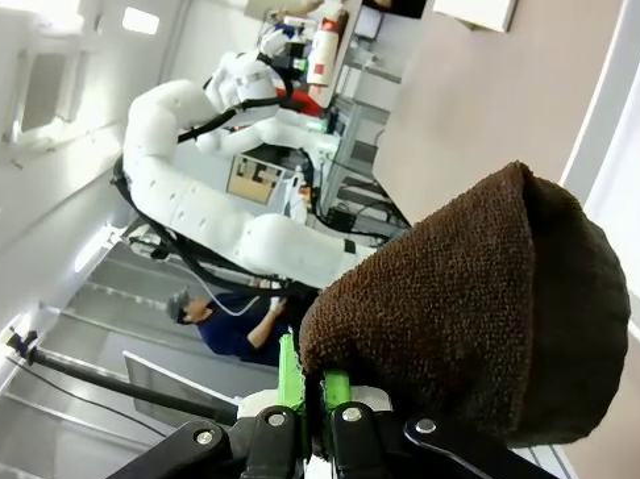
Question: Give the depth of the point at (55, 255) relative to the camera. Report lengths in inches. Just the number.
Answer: 143.0

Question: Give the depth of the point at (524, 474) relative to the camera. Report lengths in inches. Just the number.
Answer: 3.2

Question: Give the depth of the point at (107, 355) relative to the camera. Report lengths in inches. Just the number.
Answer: 145.0

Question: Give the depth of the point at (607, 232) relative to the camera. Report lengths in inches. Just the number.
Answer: 13.3

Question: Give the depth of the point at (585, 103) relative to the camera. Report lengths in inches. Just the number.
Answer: 15.8

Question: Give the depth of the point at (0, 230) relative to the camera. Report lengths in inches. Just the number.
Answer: 101.3

